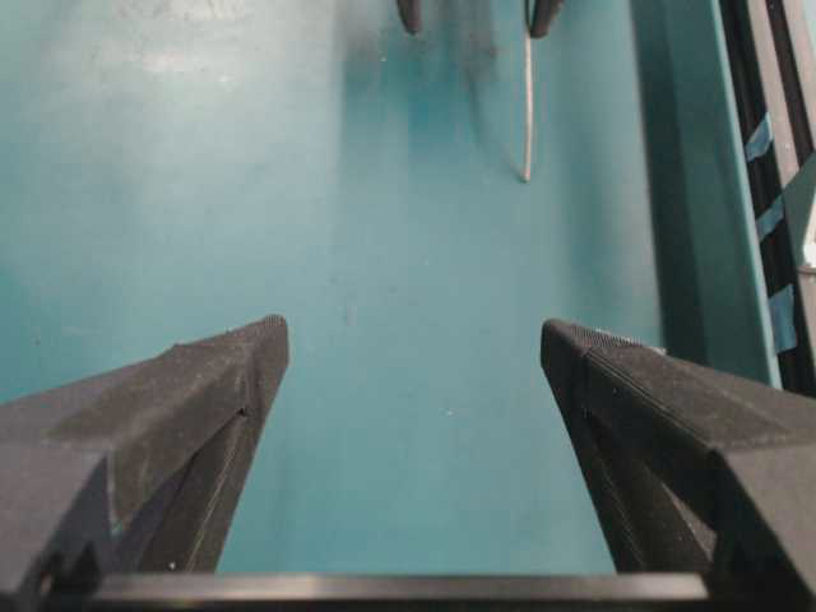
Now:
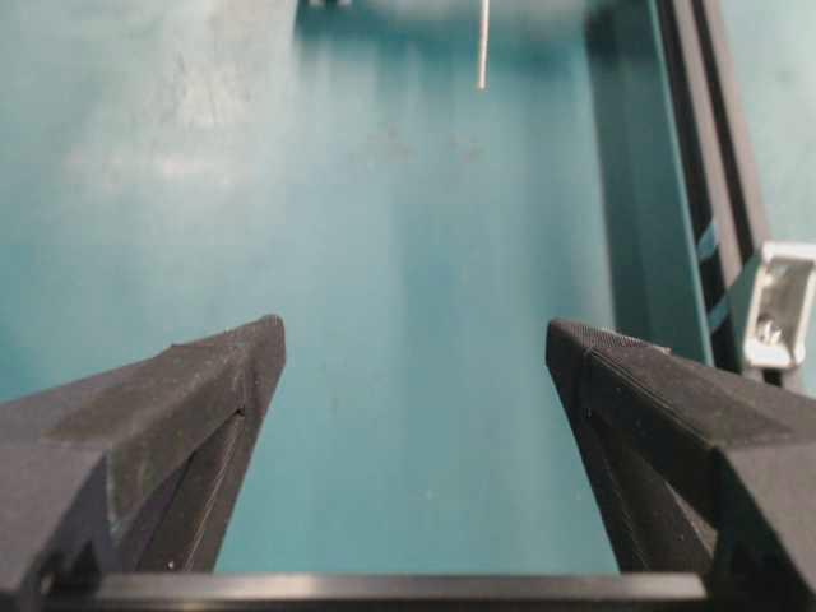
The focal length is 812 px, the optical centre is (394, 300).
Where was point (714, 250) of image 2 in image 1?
[767, 148]
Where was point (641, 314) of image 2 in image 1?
[681, 225]
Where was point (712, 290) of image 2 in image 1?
[763, 195]
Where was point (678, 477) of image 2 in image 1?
on the gripper
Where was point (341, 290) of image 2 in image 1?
[350, 197]
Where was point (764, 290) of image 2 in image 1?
out of view
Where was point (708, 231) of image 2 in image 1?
[759, 130]
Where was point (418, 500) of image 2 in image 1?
[436, 424]
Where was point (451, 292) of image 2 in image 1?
[472, 200]
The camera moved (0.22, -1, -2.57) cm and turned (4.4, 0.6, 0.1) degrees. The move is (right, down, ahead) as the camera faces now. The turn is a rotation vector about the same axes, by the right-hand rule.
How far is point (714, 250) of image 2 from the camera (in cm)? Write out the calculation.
In image 1: (767, 148)
Lens distortion: small
Without the rotation = (767, 148) rotated by (-4.4, -0.6, -0.1) degrees = (752, 212)
Disparity in x = 752 - 714 = 38 px
Pixels from centre = 752 - 394 = 358 px
Depth = (focal length · move right - pixels from centre · move ahead) / disparity = (812 · 0.22 - 358 · (-2.57)) / 38 = (178.64 - (-920.06)) / 38 = 1098.7 / 38 = 28.9 cm
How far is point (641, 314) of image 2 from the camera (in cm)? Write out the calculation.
In image 1: (681, 225)
Lens distortion: small
Without the rotation = (681, 225) rotated by (-4.4, -0.6, -0.1) degrees = (670, 287)
Disparity in x = 670 - 641 = 29 px
Pixels from centre = 670 - 394 = 276 px
Depth = (focal length · move right - pixels from centre · move ahead) / disparity = (812 · 0.22 - 276 · (-2.57)) / 29 = (178.64 - (-709.32)) / 29 = 887.96 / 29 = 30.6 cm
